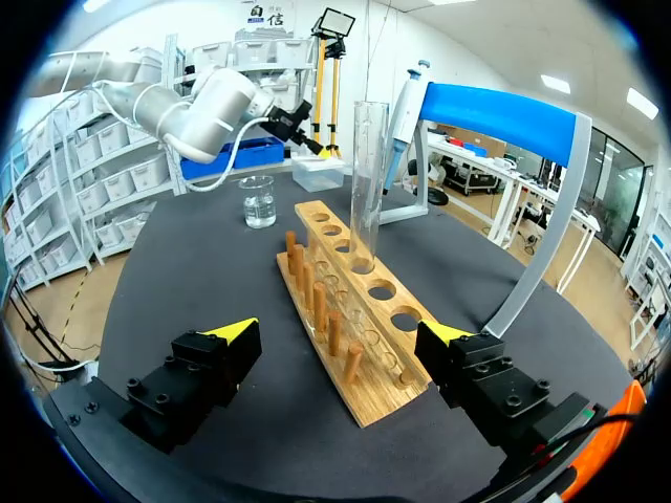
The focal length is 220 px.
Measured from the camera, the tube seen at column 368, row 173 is 5.0 inches away.
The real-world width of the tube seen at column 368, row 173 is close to 0.8 inches.
